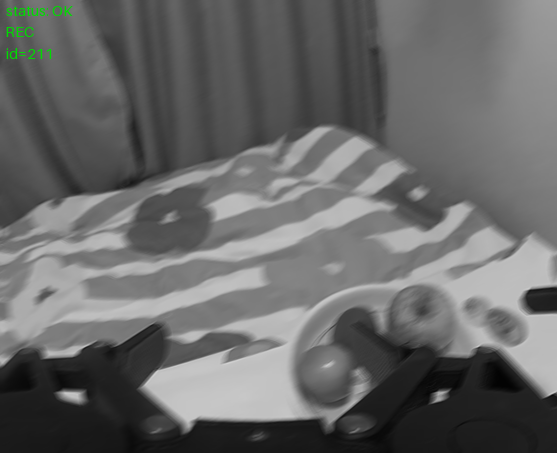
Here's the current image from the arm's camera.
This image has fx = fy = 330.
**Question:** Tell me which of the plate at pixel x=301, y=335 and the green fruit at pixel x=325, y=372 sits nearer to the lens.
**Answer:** The green fruit

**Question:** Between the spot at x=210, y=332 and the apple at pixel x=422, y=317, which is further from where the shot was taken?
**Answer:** The spot at x=210, y=332

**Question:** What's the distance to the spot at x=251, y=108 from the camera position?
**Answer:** Roughly 124.5 cm

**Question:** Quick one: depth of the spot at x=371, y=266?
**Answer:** Roughly 68.3 cm

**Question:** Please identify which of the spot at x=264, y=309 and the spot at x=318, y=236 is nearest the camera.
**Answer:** The spot at x=264, y=309

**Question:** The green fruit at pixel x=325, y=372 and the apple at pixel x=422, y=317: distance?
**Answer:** Roughly 10.5 cm

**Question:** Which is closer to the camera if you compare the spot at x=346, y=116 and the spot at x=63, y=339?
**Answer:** The spot at x=63, y=339

